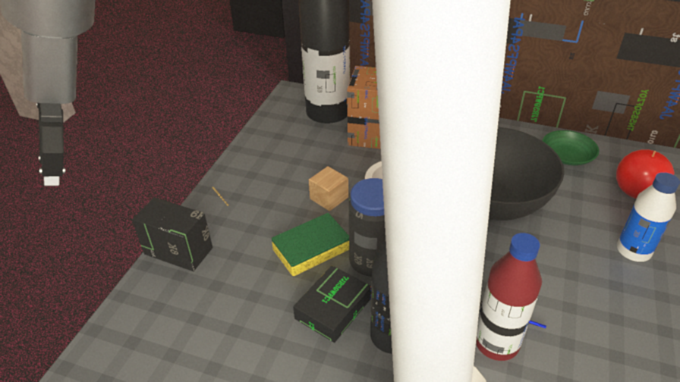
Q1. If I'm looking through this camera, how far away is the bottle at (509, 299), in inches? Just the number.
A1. 25.5

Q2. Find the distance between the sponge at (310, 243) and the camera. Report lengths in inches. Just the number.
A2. 33.3

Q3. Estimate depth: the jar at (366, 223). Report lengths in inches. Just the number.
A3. 29.8

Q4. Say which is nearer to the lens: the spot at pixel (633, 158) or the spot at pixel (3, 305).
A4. spot at pixel (633, 158)

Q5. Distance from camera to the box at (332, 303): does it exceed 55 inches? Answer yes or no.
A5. no

